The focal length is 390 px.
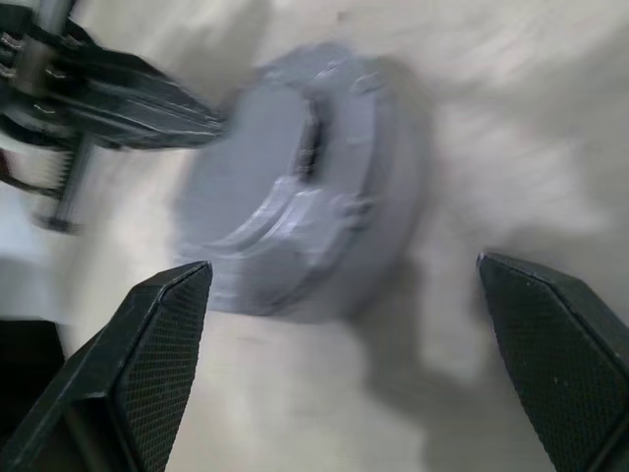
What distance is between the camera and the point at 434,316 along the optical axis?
105 mm

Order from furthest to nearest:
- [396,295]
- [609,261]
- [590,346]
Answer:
[396,295]
[609,261]
[590,346]

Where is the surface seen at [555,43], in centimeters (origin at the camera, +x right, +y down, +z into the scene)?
(6.6, -5.1, 10.3)

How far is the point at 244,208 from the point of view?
110 millimetres

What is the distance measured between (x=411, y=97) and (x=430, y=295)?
6.6 cm

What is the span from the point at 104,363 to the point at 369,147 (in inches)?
2.81

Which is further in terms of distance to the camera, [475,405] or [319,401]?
[319,401]

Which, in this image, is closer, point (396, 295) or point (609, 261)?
point (609, 261)

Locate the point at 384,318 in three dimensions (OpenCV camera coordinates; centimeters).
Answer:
(2.2, 2.4, 11.3)

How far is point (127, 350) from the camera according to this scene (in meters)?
0.061

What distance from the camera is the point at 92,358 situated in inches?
2.36

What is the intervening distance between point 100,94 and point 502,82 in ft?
0.427

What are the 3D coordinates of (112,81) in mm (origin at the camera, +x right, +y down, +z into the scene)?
(-68, -54, 133)

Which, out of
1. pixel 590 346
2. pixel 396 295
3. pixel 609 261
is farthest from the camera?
pixel 396 295

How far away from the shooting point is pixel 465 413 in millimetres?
92

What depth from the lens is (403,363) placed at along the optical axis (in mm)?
106

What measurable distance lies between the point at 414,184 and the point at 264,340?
76 mm

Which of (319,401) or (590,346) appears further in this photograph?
(319,401)

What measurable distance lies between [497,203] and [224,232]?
75 millimetres

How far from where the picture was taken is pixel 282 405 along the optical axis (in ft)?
0.420

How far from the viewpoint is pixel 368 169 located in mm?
94

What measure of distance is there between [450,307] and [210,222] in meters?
0.073

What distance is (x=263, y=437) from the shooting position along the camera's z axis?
13.0 centimetres
